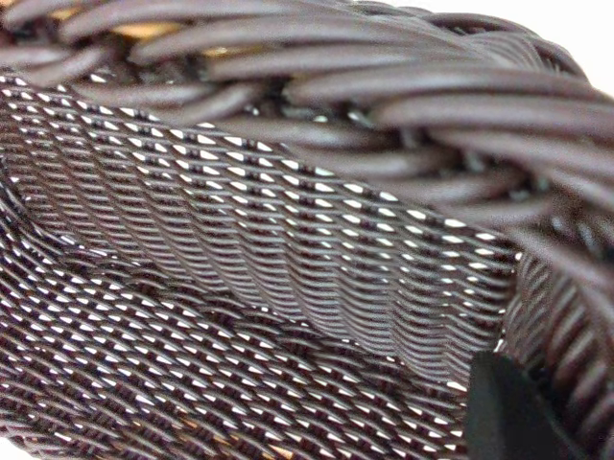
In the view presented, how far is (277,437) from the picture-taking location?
0.235 m

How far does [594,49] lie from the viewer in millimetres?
289
